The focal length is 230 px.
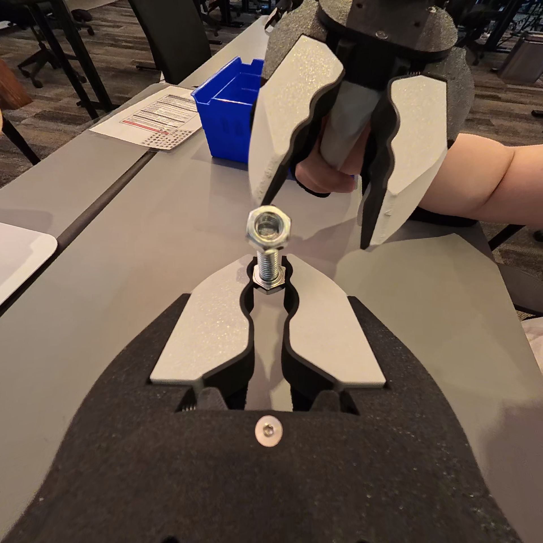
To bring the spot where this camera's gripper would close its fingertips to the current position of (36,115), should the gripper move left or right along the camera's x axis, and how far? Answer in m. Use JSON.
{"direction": "left", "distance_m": 1.999}

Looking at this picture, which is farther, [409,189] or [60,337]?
[60,337]

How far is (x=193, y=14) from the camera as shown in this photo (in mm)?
1021

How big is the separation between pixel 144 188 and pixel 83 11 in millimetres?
5576

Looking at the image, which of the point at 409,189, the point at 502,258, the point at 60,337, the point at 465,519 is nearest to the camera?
the point at 465,519

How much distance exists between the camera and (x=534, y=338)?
0.956 ft

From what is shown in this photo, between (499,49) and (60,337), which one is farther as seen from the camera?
(499,49)

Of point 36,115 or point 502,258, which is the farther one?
point 36,115

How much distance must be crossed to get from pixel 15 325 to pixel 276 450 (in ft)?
1.107

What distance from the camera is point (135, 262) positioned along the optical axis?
0.966 ft

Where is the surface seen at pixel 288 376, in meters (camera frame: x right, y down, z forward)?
(0.005, 0.035, 0.075)

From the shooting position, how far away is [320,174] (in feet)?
0.572

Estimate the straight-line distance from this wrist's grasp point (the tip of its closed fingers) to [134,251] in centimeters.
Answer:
24.3

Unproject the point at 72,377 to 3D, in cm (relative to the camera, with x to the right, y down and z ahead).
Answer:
(-19.0, 10.1, 21.8)

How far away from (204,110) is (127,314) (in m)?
0.325

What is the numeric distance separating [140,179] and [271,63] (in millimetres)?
371

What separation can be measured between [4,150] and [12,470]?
8.179ft

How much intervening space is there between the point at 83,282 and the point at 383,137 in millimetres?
334

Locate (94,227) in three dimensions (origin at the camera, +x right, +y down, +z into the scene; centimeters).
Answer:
(-25.3, -6.3, 32.4)

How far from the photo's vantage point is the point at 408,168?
89 millimetres

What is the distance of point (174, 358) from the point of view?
68mm

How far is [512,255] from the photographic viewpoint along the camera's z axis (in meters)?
1.286

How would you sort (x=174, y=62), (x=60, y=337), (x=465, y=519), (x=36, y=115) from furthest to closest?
(x=36, y=115)
(x=174, y=62)
(x=60, y=337)
(x=465, y=519)

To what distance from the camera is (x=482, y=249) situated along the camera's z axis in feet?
1.095

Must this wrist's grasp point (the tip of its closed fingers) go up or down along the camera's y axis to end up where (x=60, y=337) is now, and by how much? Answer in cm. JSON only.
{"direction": "down", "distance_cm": 7.6}

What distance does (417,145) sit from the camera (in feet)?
0.306

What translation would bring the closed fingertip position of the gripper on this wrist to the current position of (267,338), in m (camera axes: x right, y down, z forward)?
(-0.004, 0.080, 0.103)
